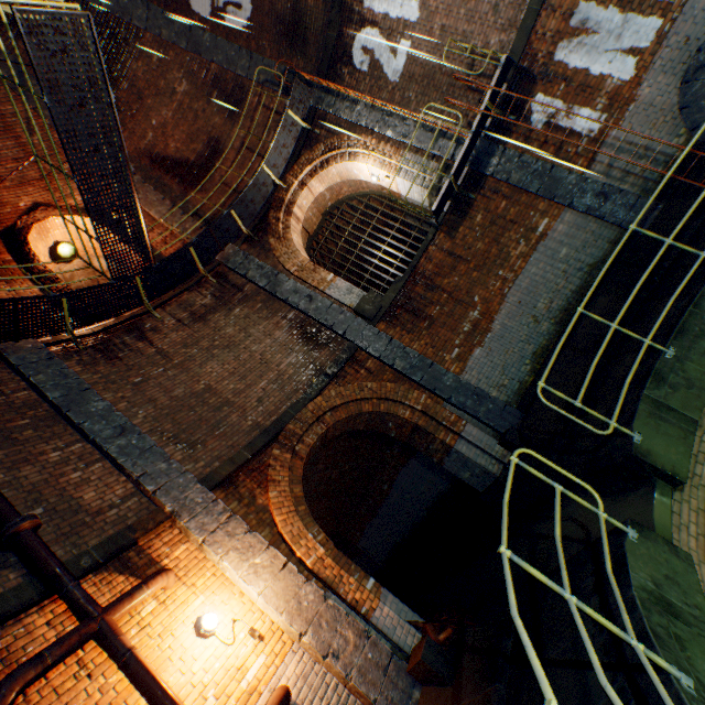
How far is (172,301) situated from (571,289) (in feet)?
33.8

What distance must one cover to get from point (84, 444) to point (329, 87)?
10372 millimetres

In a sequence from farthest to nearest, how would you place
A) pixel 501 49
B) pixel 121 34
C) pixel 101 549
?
pixel 121 34, pixel 501 49, pixel 101 549

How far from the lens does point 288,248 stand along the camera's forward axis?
34.7 feet

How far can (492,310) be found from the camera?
898 cm

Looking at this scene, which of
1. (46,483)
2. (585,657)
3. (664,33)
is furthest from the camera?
(664,33)

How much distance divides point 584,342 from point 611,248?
235 centimetres

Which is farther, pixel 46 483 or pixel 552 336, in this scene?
pixel 552 336

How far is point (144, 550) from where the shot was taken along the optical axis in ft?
16.3

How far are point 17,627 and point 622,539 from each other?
20.5 ft

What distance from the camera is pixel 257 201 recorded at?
35.0ft

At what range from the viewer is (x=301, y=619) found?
4828 millimetres

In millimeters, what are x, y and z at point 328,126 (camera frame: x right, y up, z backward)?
(-704, 6733, -10484)

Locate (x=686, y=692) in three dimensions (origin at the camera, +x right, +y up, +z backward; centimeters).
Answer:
(213, -217, -225)

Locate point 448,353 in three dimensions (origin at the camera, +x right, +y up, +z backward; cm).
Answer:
(244, -1, -892)

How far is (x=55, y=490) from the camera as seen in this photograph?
16.8ft

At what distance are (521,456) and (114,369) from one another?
29.1ft

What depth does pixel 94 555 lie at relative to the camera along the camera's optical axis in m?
4.52

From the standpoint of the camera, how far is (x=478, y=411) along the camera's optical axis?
8094 millimetres

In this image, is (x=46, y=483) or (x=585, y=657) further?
(x=46, y=483)

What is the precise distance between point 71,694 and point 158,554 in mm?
1655

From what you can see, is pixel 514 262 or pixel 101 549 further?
pixel 514 262

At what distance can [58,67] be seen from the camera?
18.4 ft
